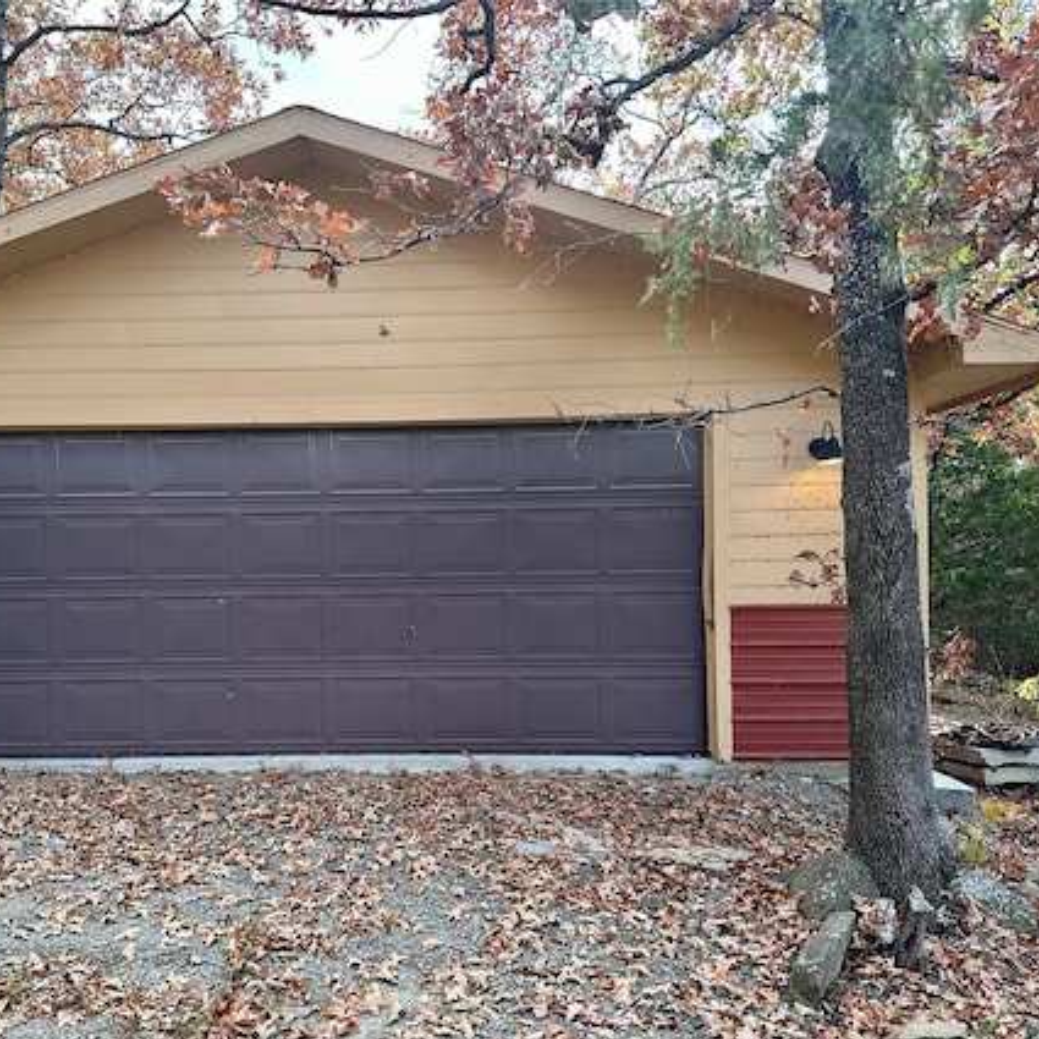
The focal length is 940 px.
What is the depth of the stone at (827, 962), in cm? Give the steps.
Edge pixels: (847, 909), (801, 1001)
Actual span ≈ 38.2 cm
Apparent span = √((847 - 801)² + (1001 - 909)²) = 103 px
Distance = focal length × actual span / apparent span = 940 × 38.2 / 103 = 348.6 cm
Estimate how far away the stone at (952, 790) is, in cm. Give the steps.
Edge pixels: (933, 793), (977, 793)
Actual span ≈ 27.1 cm
Apparent span = 977 - 933 = 44 px
Distance = focal length × actual span / apparent span = 940 × 27.1 / 44 = 579.0 cm
